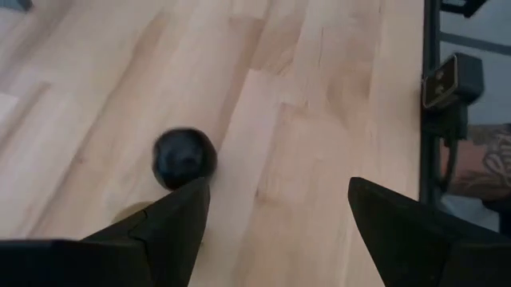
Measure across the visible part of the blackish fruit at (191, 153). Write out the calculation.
True size ~ 5.2 cm
Edges: (152, 166), (213, 146)
Size in pixels = sqrt((213 - 152)**2 + (166 - 146)**2) = 64 px
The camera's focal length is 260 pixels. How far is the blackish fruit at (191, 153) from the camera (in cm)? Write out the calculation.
Depth = focal length * true size / size in pixels = 260 * 5.2 / 64 = 21.1 cm
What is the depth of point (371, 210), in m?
0.088
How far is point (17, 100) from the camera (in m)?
0.280
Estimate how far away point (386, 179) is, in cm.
25.3
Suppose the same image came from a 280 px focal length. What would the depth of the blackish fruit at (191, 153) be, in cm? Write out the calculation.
Depth = focal length * true size / size in pixels = 280 * 5.2 / 64 = 22.8 cm
